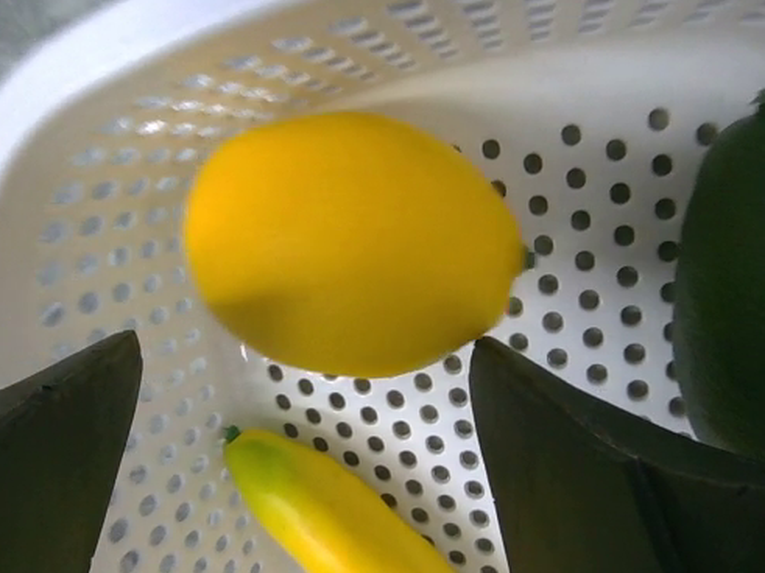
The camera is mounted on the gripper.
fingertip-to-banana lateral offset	Right 0.017 metres
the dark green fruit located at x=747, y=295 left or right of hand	Right
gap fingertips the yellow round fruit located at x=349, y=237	0.031 metres
